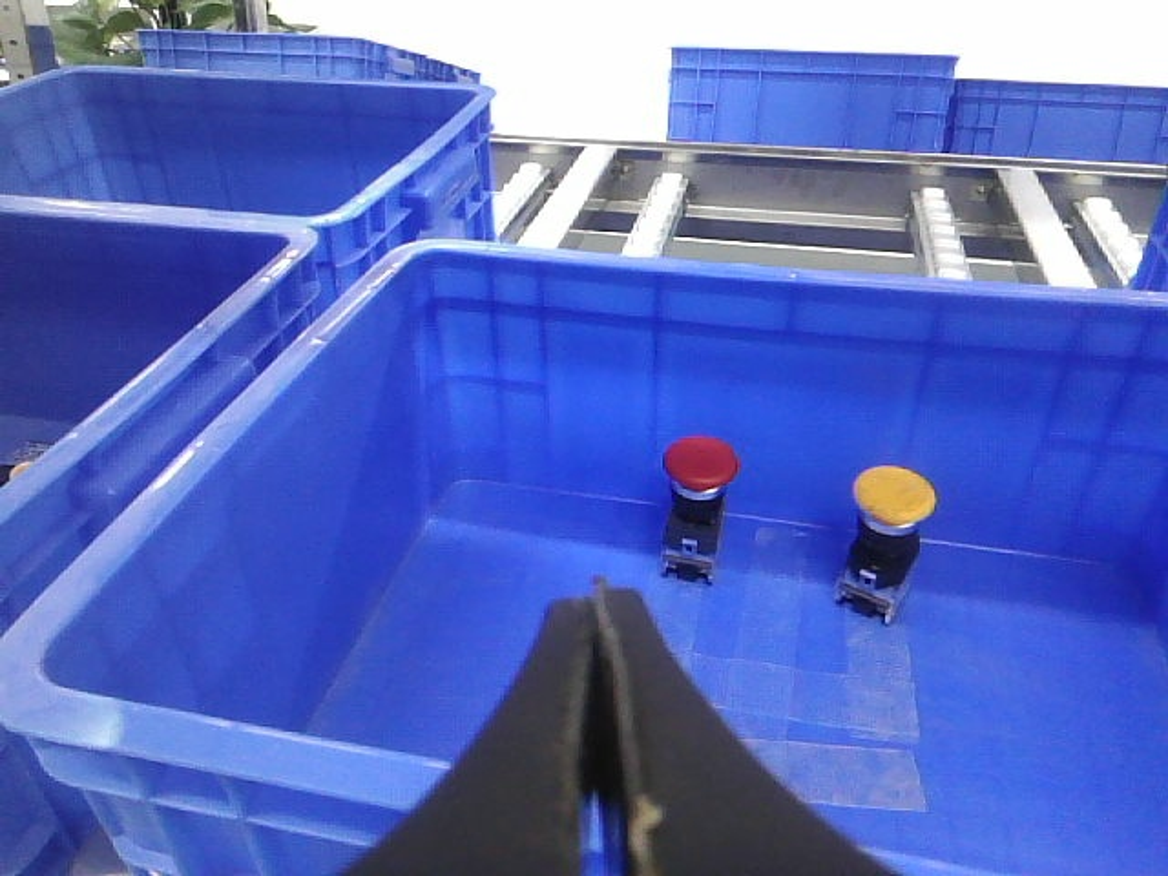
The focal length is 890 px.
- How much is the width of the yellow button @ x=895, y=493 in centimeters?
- 3.7 cm, roughly.
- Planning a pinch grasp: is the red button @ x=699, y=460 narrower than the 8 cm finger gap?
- yes
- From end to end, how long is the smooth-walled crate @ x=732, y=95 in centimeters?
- That's around 34.3 cm.
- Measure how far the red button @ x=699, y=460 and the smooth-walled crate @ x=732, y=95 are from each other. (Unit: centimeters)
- Around 84.8 cm.
